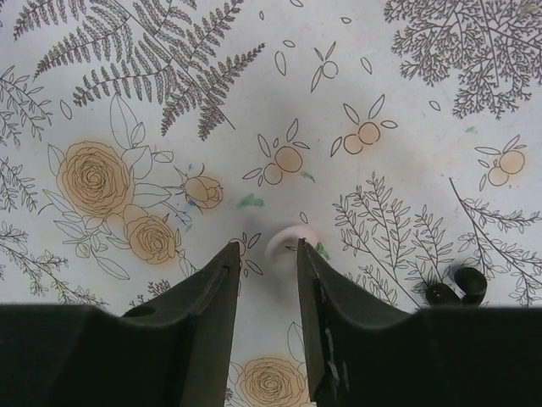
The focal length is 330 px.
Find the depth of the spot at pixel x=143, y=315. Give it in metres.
About 0.070 metres.
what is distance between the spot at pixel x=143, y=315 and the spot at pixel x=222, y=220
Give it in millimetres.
About 95 millimetres.
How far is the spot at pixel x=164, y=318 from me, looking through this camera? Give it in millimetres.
About 67 millimetres.
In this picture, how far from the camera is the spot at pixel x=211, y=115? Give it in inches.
About 5.9 inches.
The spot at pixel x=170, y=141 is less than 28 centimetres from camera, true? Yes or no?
Yes.
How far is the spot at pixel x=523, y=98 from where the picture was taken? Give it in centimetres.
About 13.2 centimetres.
